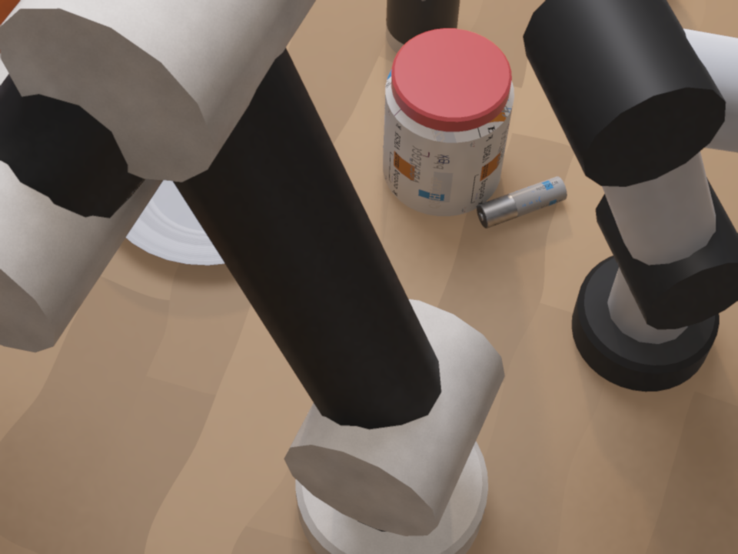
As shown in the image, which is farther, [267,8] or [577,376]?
[577,376]

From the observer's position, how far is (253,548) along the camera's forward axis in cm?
81.3

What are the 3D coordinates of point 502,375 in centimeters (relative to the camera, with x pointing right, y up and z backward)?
(7.6, -5.6, -73.4)

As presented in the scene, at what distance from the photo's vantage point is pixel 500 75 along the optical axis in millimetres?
868

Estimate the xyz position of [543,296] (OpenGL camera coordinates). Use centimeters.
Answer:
(12.3, -1.4, -91.1)

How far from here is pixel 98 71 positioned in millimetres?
471

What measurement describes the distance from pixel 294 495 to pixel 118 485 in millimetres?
113

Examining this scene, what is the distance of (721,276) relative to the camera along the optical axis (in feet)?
2.51

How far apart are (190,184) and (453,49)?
0.38 metres

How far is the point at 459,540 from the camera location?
2.565ft

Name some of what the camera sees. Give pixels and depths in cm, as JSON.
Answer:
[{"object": "jar", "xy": [447, 121], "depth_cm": 85.0}]

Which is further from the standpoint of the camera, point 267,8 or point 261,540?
point 261,540

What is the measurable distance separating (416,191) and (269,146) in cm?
40.0

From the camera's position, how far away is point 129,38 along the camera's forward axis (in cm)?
44.7

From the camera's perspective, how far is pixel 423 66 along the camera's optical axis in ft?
2.86

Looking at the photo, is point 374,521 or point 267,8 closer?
point 267,8

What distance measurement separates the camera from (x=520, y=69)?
1.02m

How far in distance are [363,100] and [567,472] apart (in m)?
0.34
